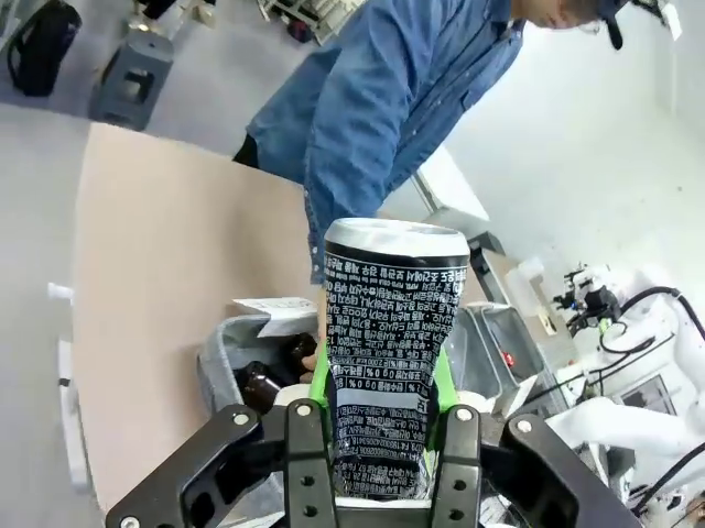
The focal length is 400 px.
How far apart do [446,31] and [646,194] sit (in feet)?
8.55

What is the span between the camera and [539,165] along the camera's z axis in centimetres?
275.2

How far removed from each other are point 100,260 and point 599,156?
309.2cm

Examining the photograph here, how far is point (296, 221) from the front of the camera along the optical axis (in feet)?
2.42

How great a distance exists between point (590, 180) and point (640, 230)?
52.6cm

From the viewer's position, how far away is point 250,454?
9.5cm

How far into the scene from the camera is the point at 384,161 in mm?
519

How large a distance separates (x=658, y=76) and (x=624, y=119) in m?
0.49

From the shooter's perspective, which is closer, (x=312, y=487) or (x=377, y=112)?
(x=312, y=487)

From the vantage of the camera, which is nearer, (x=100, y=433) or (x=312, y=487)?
(x=312, y=487)

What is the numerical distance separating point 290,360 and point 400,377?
45.5 cm

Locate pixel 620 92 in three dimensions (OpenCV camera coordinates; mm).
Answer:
(1951, -1439, 2292)

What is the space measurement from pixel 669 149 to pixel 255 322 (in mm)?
3082

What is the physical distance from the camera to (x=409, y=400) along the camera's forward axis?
11.8 cm

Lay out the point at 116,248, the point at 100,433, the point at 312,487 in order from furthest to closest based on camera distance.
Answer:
1. the point at 116,248
2. the point at 100,433
3. the point at 312,487

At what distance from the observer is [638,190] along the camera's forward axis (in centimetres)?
234.6

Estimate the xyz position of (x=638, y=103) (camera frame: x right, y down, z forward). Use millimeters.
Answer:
(2068, -1347, 2236)

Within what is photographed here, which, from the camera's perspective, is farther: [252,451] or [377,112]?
[377,112]

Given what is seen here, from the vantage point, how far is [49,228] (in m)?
1.10

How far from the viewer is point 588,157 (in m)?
2.54

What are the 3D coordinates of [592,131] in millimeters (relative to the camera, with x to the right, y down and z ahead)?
(1736, -1150, 2485)

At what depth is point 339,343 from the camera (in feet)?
0.37

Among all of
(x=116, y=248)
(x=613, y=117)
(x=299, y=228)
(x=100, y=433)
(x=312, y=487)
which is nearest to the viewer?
(x=312, y=487)
